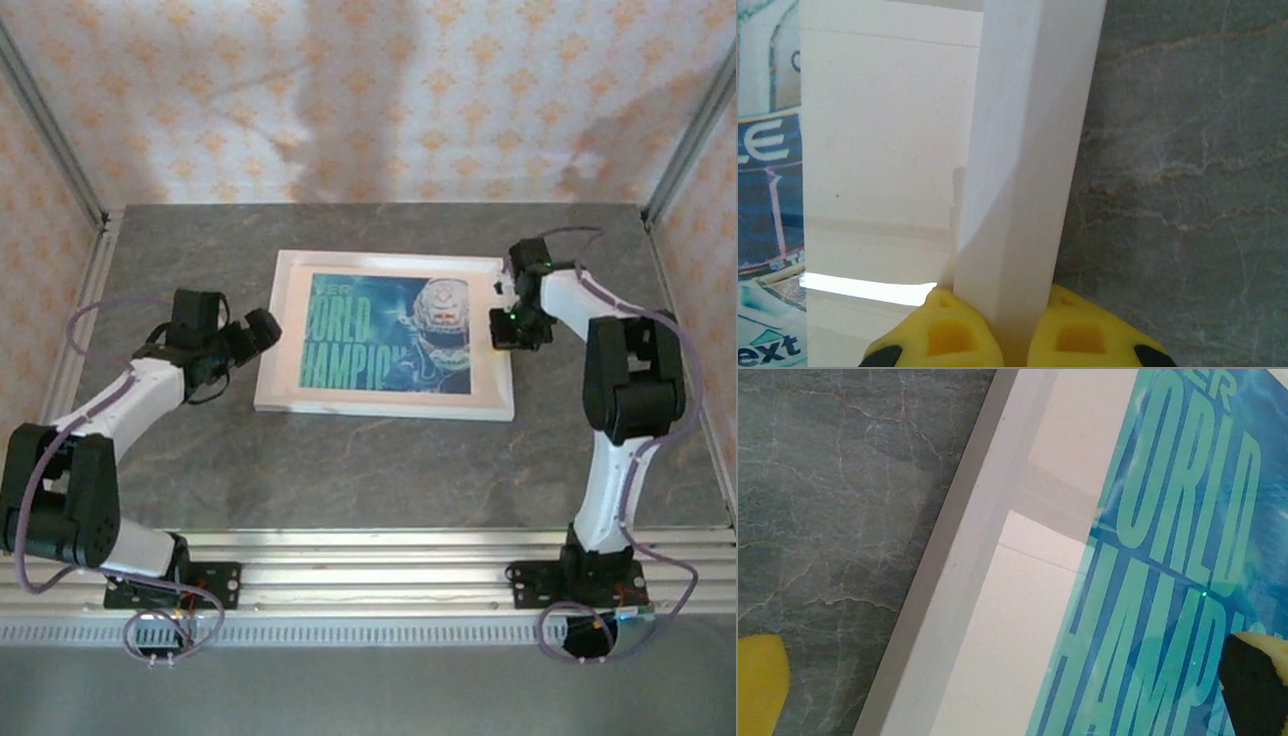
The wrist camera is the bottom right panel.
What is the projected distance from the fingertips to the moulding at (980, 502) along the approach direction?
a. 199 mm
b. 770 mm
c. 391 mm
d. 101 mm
d
